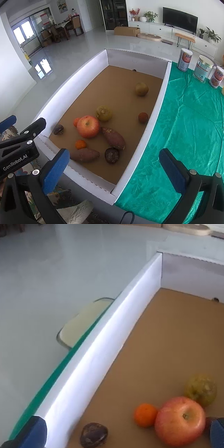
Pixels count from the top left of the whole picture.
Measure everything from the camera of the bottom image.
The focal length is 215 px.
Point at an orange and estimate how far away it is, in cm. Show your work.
Location: (144, 415)
Edges: (140, 427), (148, 403)
Apparent size = sqrt((148 - 140)^2 + (427 - 403)^2) = 25 px
Physical size: about 3.5 cm
Distance = focal length * physical size / apparent size = 215 * 3.5 / 25 = 30.1 cm
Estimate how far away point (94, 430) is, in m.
0.267
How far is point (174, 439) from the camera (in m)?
0.242
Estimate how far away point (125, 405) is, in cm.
31.8
